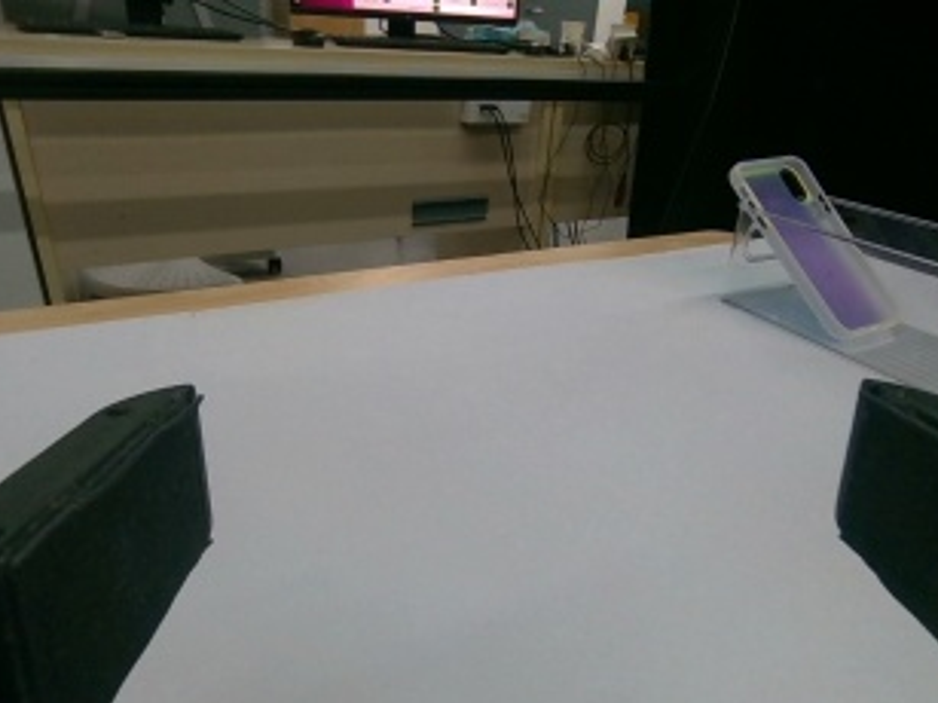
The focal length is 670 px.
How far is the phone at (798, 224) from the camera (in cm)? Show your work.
Physical span: about 14.9 cm
Edges: (758, 161), (868, 334)
Span in the image = sqrt((868 - 758)^2 + (334 - 161)^2) = 205 px
Distance = focal length * physical span / span in the image = 670 * 14.9 / 205 = 48.7 cm
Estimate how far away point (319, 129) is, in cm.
141.7
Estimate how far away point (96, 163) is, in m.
1.255
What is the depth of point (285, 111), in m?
1.367
